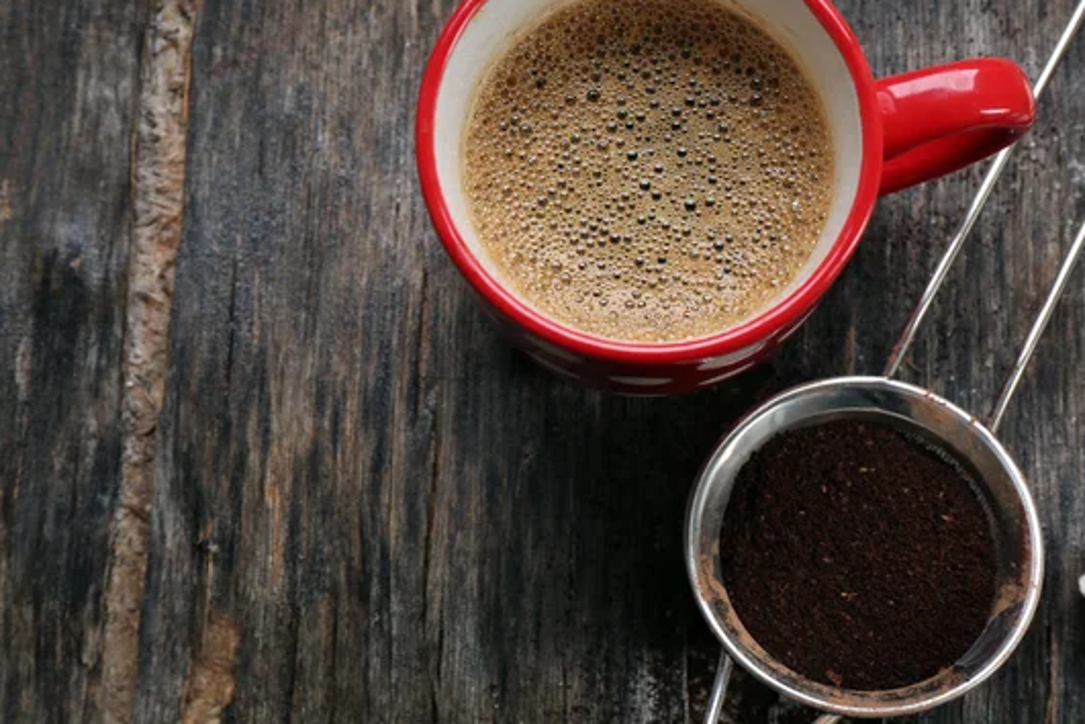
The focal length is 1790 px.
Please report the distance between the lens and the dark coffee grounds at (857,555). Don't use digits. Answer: three hundred eighty-two millimetres
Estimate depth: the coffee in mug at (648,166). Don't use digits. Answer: three hundred sixty millimetres
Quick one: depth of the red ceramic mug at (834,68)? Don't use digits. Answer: three hundred forty-two millimetres
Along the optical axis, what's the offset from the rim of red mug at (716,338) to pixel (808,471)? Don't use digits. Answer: sixty millimetres
